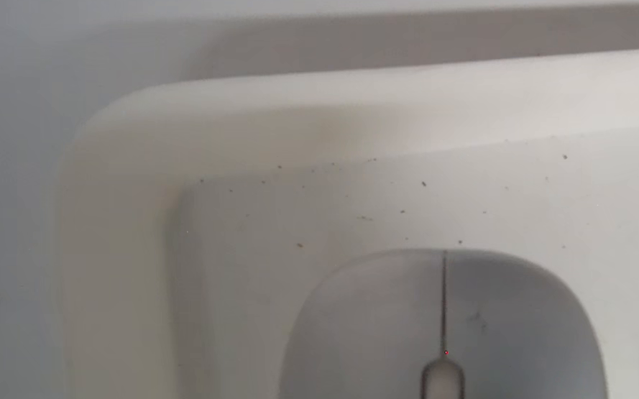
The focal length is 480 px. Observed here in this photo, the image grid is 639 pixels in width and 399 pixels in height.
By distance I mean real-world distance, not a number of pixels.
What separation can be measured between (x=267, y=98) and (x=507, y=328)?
3.49 inches

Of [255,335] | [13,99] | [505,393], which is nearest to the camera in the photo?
[505,393]

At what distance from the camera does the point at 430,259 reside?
72 mm

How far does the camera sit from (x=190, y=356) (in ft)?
0.510

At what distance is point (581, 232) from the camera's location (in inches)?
6.21

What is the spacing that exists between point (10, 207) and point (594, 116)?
0.612 ft

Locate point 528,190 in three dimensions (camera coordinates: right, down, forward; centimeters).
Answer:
(7.4, -0.3, 16.1)

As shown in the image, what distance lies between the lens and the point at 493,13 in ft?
0.591

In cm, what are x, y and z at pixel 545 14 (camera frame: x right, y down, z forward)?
(8.9, -6.9, 18.0)

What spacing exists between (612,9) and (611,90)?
0.058m

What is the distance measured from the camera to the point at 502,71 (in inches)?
5.15

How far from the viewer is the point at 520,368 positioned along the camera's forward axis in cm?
6.3

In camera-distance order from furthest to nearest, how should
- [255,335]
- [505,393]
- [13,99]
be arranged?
[13,99] → [255,335] → [505,393]

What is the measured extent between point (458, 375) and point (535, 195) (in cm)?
11.5

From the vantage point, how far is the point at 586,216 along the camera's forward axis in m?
0.159

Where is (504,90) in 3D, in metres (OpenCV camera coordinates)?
(0.056, -0.031, 0.139)

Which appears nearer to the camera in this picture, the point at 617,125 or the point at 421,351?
the point at 421,351

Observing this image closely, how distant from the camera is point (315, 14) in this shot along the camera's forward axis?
0.182 metres

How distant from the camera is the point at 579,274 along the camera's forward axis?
0.506 ft

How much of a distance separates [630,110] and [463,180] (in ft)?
0.217

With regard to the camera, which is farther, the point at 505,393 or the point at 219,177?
the point at 219,177

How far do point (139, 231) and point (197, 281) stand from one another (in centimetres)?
2.2
